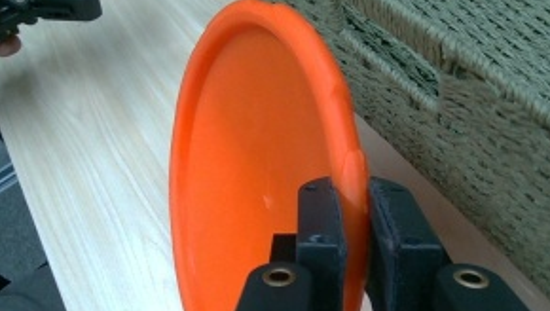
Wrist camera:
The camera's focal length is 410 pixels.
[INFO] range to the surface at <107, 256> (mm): 305
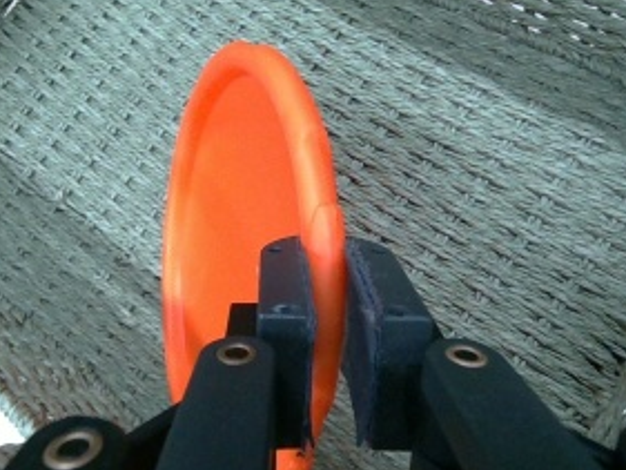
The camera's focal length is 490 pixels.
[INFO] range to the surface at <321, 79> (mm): 248
